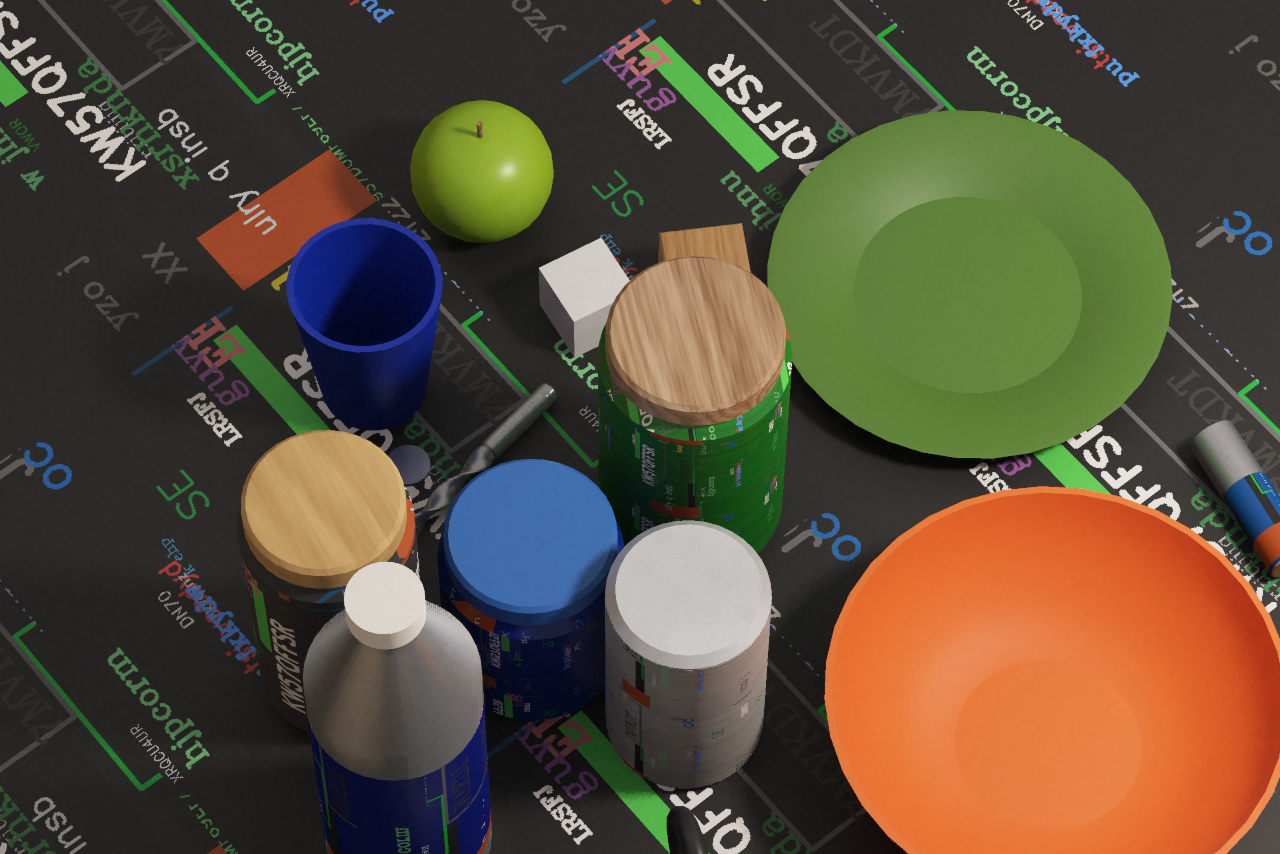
<question>What's the camera's distance to the jar at [531, 584] in centimetres? Digits only.</question>
<answer>177</answer>
<question>What's the camera's distance to the battery at [1242, 488] in centimetres? Digits only.</question>
<answer>188</answer>
<question>What's the camera's distance to point [972, 258] in centimetres? Digits only.</question>
<answer>196</answer>
<question>What's the camera's distance to the plate at [970, 284] in centimetres? Digits only.</question>
<answer>195</answer>
<question>What's the camera's distance to point [932, 117] in centimetres? Digits only.</question>
<answer>198</answer>
<question>What's the camera's distance to point [347, 365] in centimetres? Digits only.</question>
<answer>185</answer>
<question>Checking: how far is point [370, 14] from my camera right now in centimetres? Digits only.</question>
<answer>202</answer>
